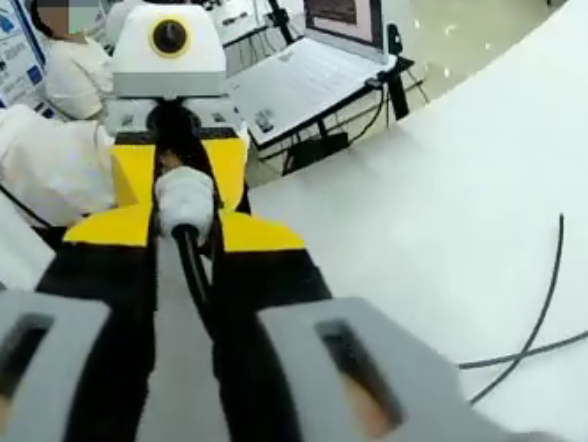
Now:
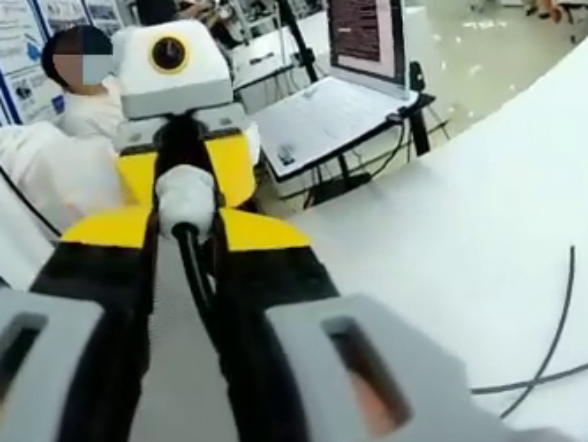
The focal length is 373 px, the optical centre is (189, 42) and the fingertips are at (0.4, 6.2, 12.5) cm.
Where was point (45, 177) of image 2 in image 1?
[22, 163]
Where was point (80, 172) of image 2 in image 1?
[59, 156]
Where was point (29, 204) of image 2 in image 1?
[7, 192]
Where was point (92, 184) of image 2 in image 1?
[71, 167]
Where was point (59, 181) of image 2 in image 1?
[37, 166]
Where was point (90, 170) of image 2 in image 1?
[70, 154]
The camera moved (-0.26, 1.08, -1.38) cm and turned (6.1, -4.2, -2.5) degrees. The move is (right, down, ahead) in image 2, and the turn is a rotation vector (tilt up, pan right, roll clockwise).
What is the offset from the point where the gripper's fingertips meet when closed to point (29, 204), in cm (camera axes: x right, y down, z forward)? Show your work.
In image 1: (7, 192)
Lens distortion: large, but it mostly cancels out here
Corrected for the turn = (7, 192) rotated by (-6.1, 4.2, 2.5) degrees = (25, 226)
Parallax in y = 226 - 204 = 22 px
Pixels from centre = 226 - 42 = 184 px
Depth = (focal length · move down - pixels from centre · move ahead) / parallax = (373 · 1.08 - 184 · (-1.38)) / 22 = (402.84 - (-253.92)) / 22 = 656.76 / 22 = 29.9 cm
Right of the camera ≈ -14.9 cm
Down from the camera ≈ 14.9 cm
From the fingertips = (right, down, depth) - fingertips = (-14.9, 14.9, 29.9) - (0.4, 6.2, 12.5) = (-15.3, 8.7, 17.4) cm
Between the fingers? no
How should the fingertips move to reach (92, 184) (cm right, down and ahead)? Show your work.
In image 1: (71, 167)
Lens distortion: too large to triangulate
Depth by eye ≈ 32.5 cm
Right of the camera ≈ -9.2 cm
Down from the camera ≈ 13.4 cm
From the fingertips = (right, down, depth) - fingertips = (-9.2, 13.4, 32.5) - (0.4, 6.2, 12.5) = (-9.6, 7.2, 20.0) cm
Between the fingers? no
